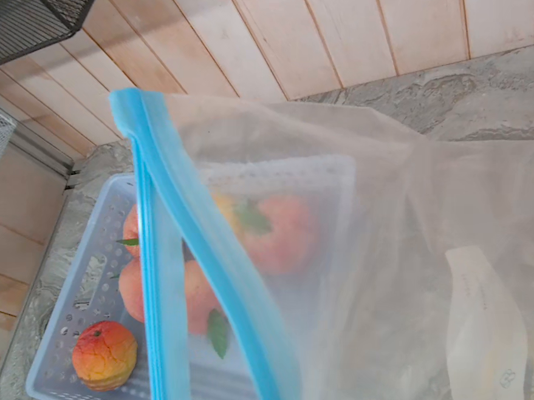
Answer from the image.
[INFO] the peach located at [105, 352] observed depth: 45.2 cm
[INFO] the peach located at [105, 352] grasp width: 6.7 cm
